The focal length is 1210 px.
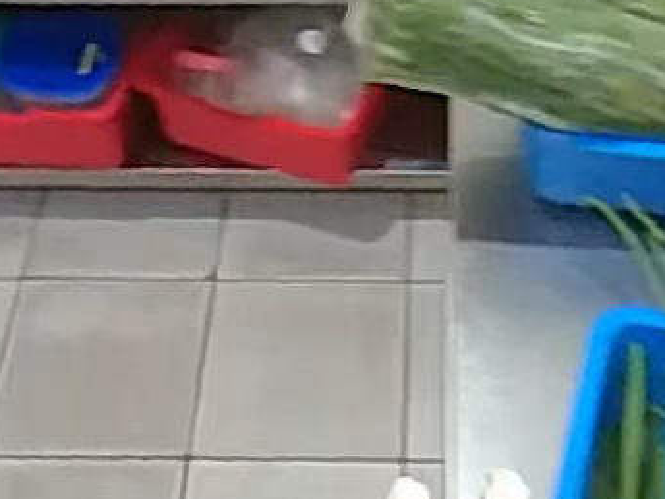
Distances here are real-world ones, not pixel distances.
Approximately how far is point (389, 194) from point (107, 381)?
0.498 m

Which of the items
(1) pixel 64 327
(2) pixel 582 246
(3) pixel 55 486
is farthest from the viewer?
(1) pixel 64 327

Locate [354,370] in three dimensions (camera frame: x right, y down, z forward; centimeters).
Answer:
(3.2, 16.8, 169.3)

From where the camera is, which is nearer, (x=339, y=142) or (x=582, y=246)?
(x=582, y=246)

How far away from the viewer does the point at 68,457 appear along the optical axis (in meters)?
1.730

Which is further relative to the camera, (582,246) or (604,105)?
(582,246)

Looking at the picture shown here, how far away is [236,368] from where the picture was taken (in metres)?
1.761

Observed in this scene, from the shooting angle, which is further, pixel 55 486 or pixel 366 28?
pixel 55 486

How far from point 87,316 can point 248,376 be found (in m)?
0.289

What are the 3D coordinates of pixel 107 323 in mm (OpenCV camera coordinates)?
(-338, 111, 1856)

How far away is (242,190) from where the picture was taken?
6.071 ft

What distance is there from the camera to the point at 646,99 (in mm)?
754

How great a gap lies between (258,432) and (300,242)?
309 millimetres

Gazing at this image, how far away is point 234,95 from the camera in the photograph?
1746 millimetres

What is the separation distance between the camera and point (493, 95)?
29.53 inches

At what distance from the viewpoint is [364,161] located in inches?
70.00

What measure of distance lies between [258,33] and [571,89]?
3.318ft

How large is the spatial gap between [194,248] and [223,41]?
343 millimetres

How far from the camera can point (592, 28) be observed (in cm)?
74.3

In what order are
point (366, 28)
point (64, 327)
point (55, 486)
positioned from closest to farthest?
point (366, 28) → point (55, 486) → point (64, 327)

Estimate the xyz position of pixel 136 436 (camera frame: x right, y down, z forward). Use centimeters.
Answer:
(-27.5, 26.2, 173.7)

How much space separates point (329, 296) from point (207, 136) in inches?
11.67

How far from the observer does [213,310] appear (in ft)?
5.984
